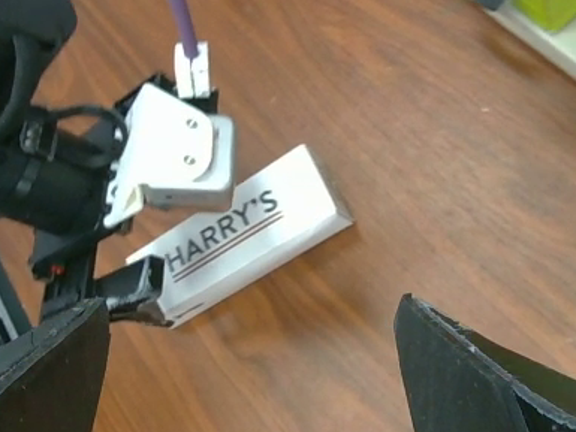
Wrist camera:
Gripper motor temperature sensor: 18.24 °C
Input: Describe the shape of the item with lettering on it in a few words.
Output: A long rectangular box
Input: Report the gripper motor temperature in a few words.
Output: 18.24 °C
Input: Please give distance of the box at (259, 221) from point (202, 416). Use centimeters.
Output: 15.0
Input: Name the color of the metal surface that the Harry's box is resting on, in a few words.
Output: It's brown wood-look, not metal
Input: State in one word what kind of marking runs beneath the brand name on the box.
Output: Lines
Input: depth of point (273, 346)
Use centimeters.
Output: 41.3
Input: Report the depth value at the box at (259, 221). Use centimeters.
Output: 40.4
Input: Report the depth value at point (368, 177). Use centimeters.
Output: 41.5
